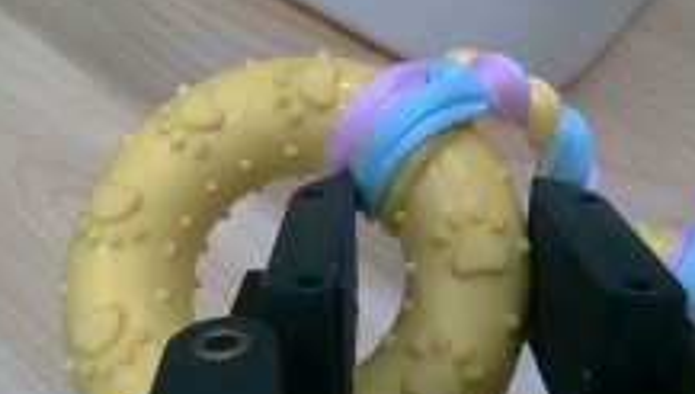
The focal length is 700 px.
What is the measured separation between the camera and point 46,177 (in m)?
0.257

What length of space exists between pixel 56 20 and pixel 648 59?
24.4 centimetres

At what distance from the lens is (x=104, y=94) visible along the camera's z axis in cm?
27.7

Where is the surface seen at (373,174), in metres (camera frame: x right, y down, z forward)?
(0.004, -0.003, 0.100)

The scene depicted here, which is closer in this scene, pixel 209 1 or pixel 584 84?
pixel 584 84

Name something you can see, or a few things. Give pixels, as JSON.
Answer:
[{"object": "paw-print ring toy", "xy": [190, 245]}]

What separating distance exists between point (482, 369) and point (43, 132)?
0.228 metres

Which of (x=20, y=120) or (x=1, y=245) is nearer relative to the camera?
(x=1, y=245)

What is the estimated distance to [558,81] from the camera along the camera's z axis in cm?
24.1

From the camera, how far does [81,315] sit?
0.101 m

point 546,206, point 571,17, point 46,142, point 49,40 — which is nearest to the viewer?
point 546,206

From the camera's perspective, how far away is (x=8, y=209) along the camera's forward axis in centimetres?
25.1

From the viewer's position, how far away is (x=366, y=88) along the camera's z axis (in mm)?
103

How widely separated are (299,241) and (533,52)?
16.3 cm

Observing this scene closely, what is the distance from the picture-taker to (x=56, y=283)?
23.3 cm

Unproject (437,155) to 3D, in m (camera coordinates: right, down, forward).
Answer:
(0.013, -0.006, 0.098)

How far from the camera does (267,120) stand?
10.8cm

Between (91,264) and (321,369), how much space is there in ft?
0.150
